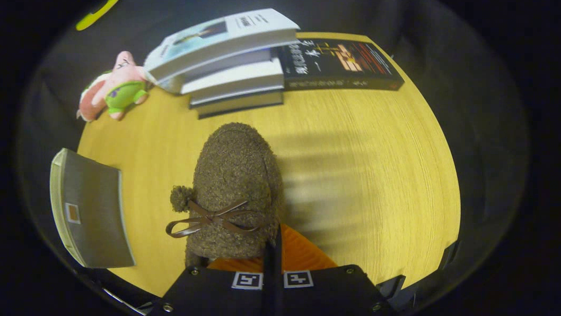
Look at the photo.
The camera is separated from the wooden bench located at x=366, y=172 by 9.8 inches.
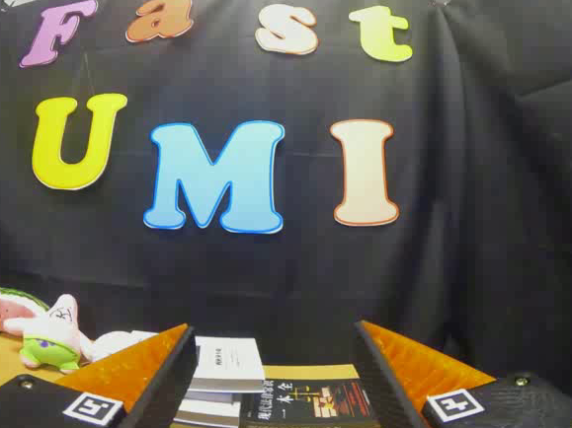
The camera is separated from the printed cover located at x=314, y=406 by 18.3 inches.
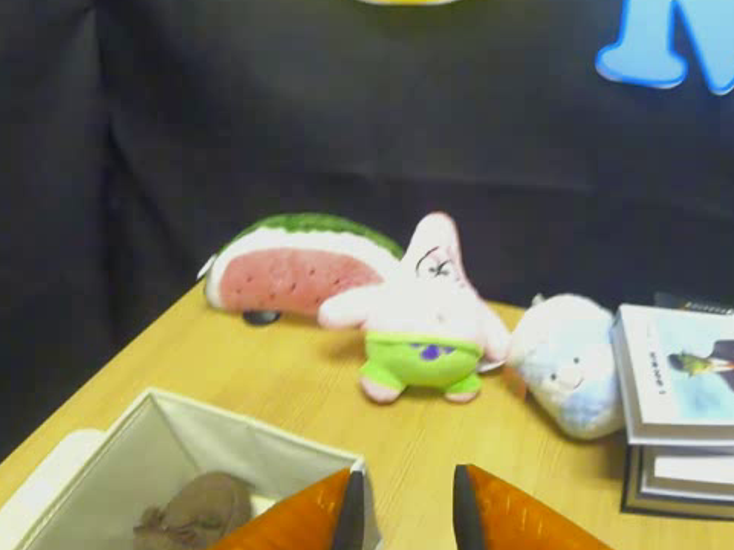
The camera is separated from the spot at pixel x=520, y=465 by 18.6 inches.
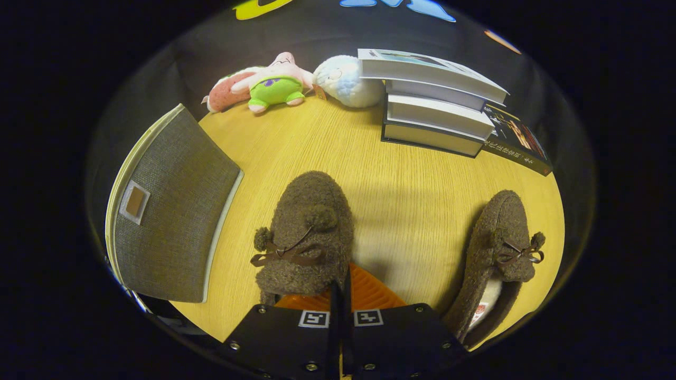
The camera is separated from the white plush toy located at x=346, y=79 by 9.6 inches.
